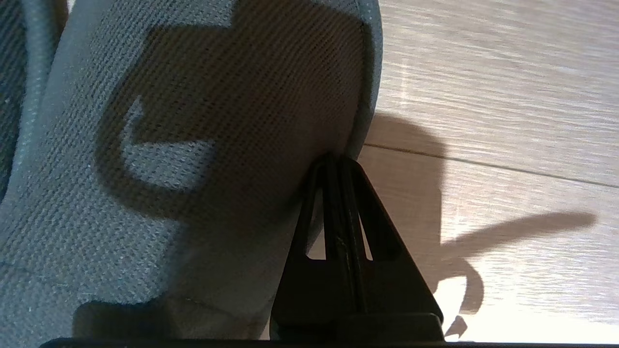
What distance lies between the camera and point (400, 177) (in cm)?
12.5

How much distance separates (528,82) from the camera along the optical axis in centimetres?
12.5

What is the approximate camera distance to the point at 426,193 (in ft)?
0.416

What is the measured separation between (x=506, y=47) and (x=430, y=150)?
5.0 centimetres

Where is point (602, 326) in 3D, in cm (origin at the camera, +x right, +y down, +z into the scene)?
(14.1, 7.4, 14.9)

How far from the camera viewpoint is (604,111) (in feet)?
0.433

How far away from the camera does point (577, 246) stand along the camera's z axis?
0.460 ft

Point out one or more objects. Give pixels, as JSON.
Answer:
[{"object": "grey fabric", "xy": [217, 121]}]

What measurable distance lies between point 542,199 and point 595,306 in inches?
2.51

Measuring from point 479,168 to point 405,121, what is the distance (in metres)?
0.038

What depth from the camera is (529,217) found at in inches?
5.30

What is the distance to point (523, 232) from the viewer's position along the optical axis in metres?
0.135

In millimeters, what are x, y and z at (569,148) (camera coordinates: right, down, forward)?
(111, -11, 132)

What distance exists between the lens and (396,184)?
0.125 metres

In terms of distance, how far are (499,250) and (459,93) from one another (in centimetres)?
7.1
